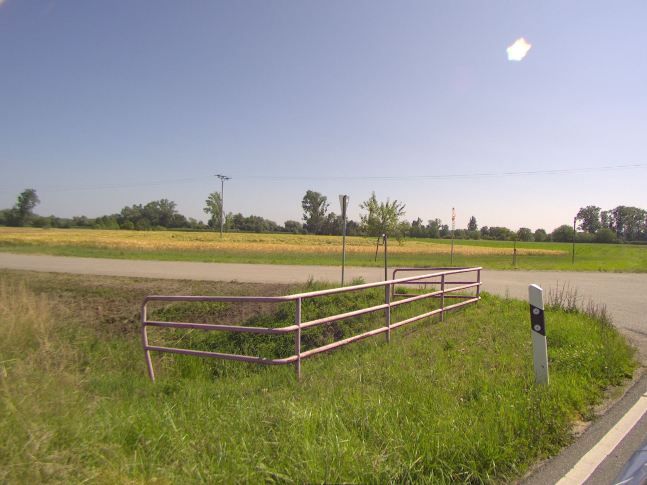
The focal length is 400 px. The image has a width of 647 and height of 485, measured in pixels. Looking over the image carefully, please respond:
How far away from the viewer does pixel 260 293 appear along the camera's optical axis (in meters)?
12.8

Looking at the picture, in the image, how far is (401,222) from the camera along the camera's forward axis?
26637 millimetres

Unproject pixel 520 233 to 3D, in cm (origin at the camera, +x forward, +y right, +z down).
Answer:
(2782, 1395, -60)

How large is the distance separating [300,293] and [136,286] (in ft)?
21.7

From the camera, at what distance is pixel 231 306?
12.2m

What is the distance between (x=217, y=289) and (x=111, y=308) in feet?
11.0

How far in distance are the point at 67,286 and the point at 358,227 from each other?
16.4 metres

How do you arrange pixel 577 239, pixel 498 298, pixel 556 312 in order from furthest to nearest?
pixel 577 239 → pixel 498 298 → pixel 556 312

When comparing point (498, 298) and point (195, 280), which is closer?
point (498, 298)

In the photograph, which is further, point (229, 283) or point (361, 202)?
point (361, 202)

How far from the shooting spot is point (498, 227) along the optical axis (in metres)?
27.8

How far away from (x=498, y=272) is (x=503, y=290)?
5.95 meters

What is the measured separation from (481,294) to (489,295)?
192 millimetres

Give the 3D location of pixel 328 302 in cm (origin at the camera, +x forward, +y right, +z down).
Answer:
(1157, 16, 165)

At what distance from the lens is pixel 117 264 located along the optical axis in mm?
19834

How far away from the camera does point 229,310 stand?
12057 millimetres

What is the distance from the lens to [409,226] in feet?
82.6

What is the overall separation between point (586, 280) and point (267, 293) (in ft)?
38.2

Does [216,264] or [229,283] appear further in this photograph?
[216,264]

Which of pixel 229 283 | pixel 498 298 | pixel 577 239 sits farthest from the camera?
pixel 577 239

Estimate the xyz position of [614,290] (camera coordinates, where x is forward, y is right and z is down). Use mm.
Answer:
(11775, 8791, 1384)

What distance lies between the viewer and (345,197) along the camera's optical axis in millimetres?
11767

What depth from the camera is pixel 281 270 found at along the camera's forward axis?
57.0 feet
